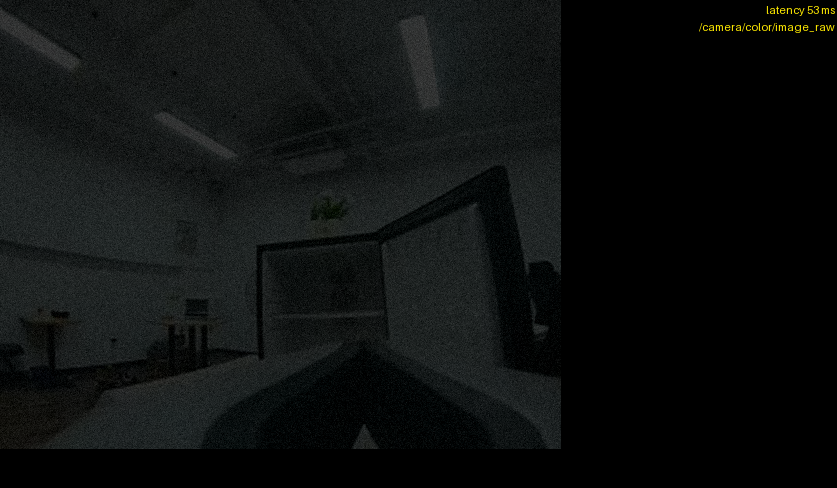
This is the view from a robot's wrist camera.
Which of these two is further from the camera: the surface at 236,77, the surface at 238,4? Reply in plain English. I'd go with the surface at 236,77.
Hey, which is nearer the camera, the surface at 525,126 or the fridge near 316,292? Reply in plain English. The fridge near 316,292 is the nearer one.
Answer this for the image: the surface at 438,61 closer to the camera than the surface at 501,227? Nope.
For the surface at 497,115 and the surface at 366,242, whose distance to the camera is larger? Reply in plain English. The surface at 497,115 is deeper.
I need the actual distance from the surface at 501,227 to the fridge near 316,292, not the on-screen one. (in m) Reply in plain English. Somewhere around 0.76 m.
